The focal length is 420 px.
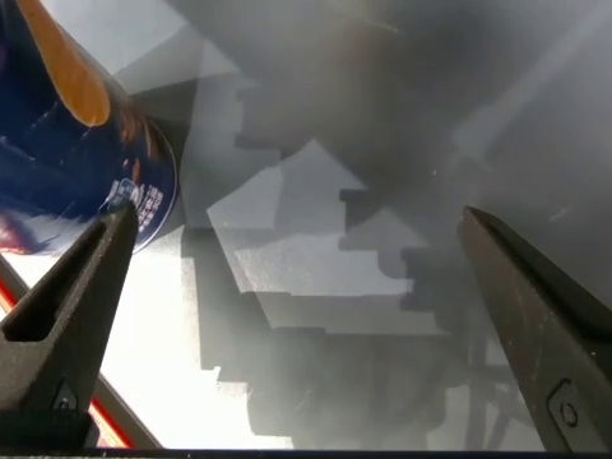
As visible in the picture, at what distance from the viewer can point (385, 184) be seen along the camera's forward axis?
18.3 centimetres

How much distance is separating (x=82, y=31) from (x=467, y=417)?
0.781 feet

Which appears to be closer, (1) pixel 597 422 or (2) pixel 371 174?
(1) pixel 597 422

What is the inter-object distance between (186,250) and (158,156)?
0.143 ft

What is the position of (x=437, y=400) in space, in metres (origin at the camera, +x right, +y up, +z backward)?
(0.051, -0.067, -0.169)

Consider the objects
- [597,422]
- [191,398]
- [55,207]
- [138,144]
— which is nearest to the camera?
[597,422]

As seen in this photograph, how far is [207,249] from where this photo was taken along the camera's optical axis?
0.174m

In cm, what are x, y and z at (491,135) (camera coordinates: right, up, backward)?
(7.6, 3.9, -18.2)

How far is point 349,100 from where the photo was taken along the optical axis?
7.40 inches

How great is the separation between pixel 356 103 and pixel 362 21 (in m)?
0.038

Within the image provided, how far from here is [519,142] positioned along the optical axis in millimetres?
181

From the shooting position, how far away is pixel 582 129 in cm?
18.0

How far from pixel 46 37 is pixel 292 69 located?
129mm

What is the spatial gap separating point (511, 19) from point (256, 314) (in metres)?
0.165

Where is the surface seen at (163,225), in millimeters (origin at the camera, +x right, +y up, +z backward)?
(-60, 2, -172)

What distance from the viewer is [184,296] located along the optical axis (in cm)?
17.0

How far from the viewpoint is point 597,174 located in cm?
17.7

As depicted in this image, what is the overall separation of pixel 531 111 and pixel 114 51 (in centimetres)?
18.6

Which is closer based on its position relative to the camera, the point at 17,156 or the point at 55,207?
the point at 17,156

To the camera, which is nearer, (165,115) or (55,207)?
(55,207)

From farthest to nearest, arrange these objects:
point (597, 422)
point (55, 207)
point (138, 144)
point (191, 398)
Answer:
point (191, 398) > point (138, 144) > point (55, 207) > point (597, 422)

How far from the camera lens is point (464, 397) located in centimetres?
16.9

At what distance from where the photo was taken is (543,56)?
185 mm
